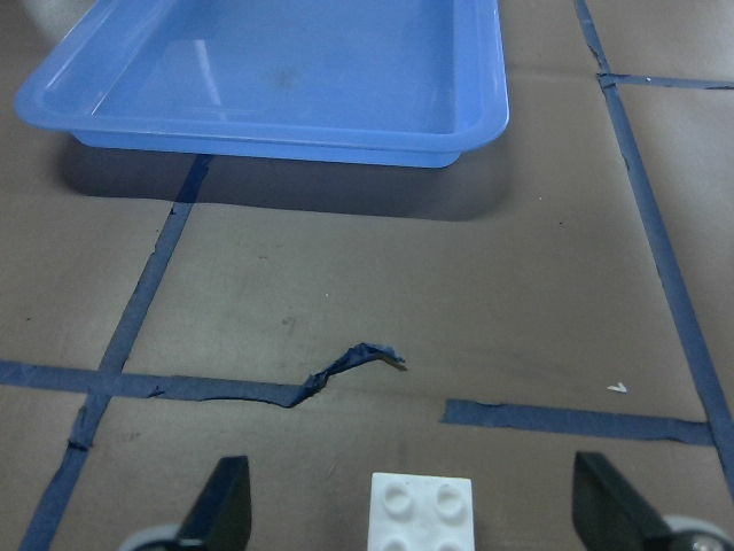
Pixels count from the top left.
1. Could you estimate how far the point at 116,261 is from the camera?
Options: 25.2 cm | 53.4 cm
25.2 cm
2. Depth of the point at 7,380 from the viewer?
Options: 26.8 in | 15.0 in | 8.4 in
8.4 in
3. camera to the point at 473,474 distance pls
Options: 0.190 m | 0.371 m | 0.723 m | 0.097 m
0.190 m
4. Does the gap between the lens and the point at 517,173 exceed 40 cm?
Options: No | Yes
No
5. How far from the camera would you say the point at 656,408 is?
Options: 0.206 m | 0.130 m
0.206 m
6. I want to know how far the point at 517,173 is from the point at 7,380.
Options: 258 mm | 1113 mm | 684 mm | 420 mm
258 mm
